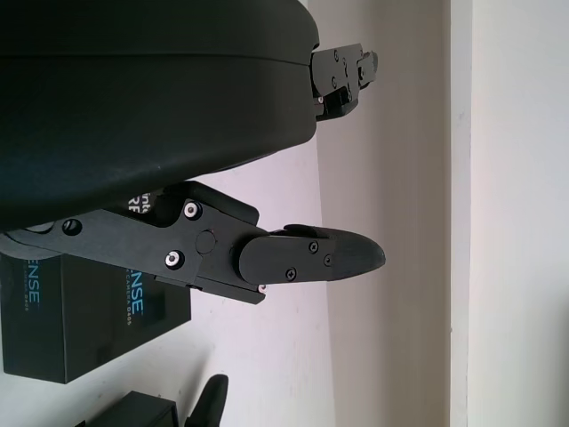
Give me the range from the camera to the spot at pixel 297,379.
approx. 40.4 cm
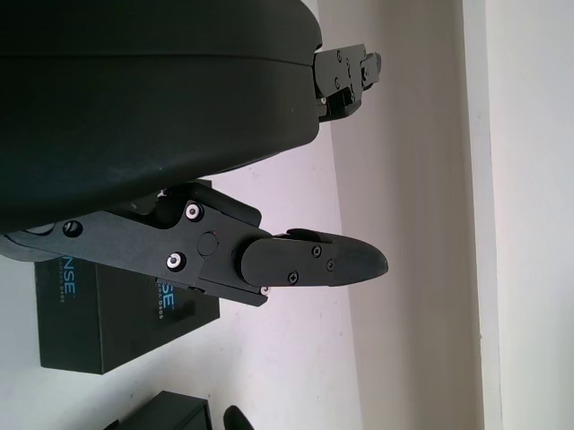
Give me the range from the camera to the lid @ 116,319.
approx. 14.0 cm
